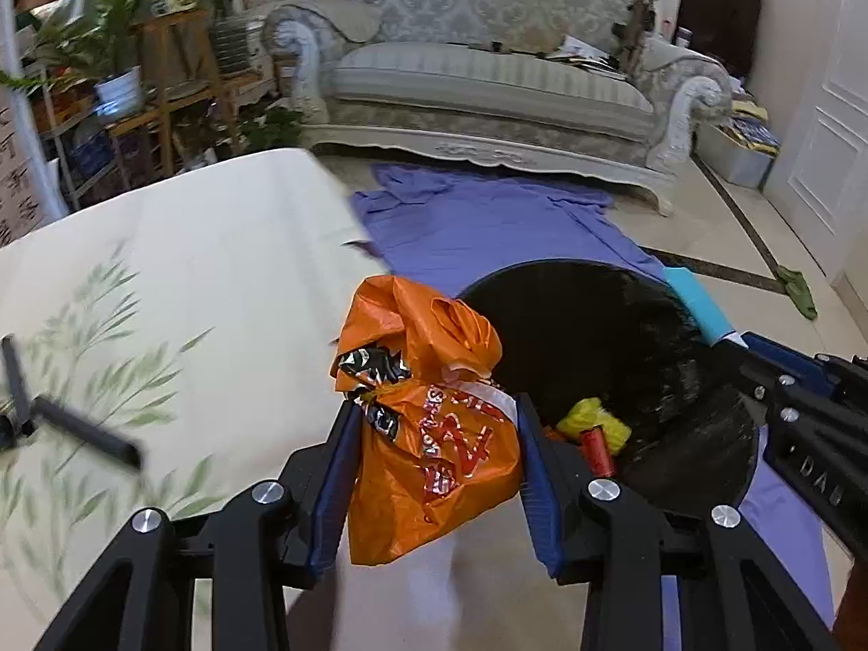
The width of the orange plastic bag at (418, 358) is 3.8 cm.
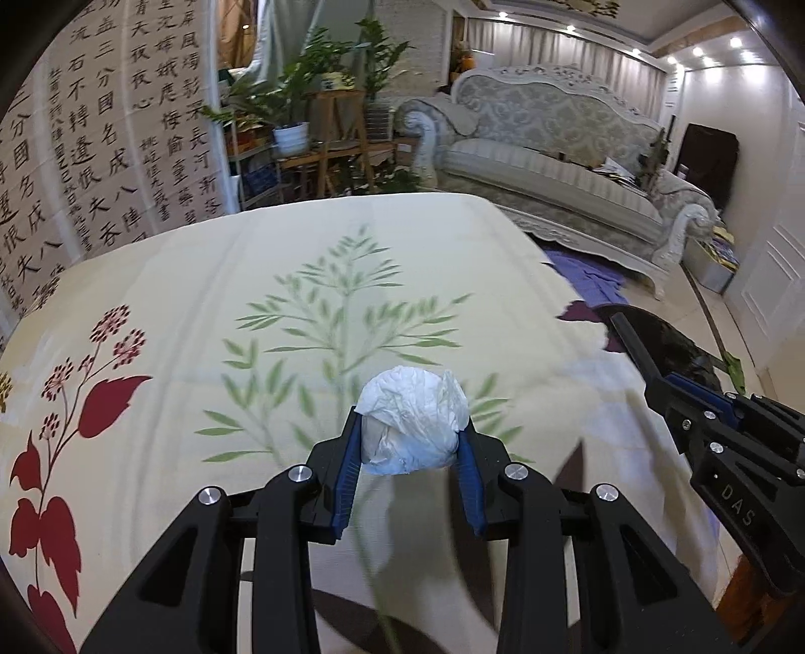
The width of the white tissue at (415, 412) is 3.6 cm.
